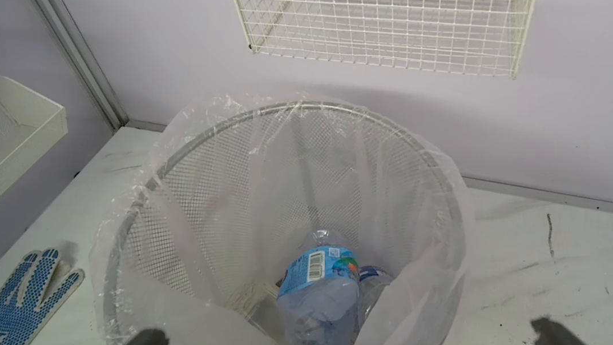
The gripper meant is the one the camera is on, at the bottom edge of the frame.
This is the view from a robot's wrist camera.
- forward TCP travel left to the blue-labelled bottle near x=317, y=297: 0.213 metres
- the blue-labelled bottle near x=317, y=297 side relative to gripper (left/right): left
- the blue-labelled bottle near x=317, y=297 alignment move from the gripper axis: left 0.026 metres, down 0.235 metres
